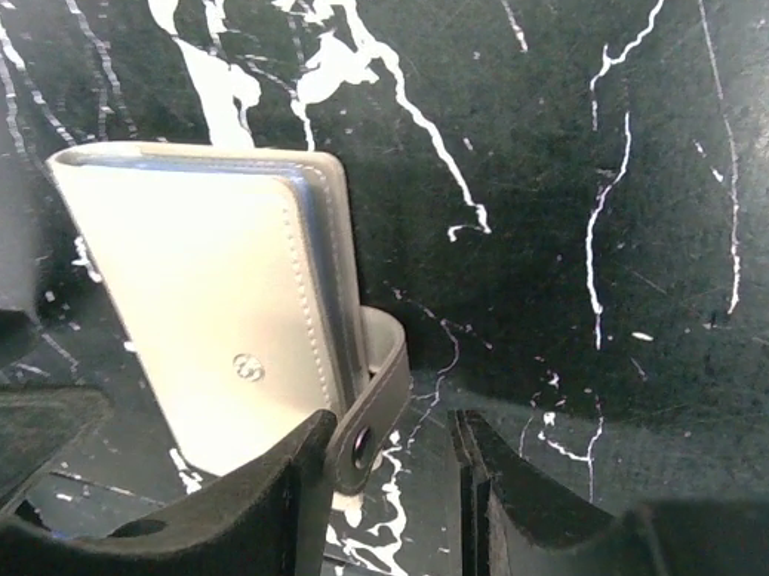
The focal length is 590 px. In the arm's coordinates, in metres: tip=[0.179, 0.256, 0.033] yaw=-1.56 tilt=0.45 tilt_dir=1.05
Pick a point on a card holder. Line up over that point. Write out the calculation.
Card holder: at (199, 319)
Spot straight below the gripper: (390, 419)
Offset right in the picture: about -0.052 m
Offset up in the picture: about 0.019 m
Picture right, in the arm's axes = (cos(yaw), sin(yaw)) = (cos(-1.56), sin(-1.56)) = (0.011, -1.000)
Picture up, in the arm's axes = (-sin(yaw), cos(yaw)) = (1.000, 0.011)
Move = offset right * picture right + offset up * picture up = -0.052 * (0.011, -1.000) + 0.019 * (1.000, 0.011) = (0.018, 0.052) m
Goal = tip + move = (0.179, 0.256) + (0.018, 0.052) = (0.197, 0.308) m
Distance to move = sqrt(0.018^2 + 0.052^2) = 0.055 m
Lined up already (within 0.02 m)? 0.055 >= 0.02, so no
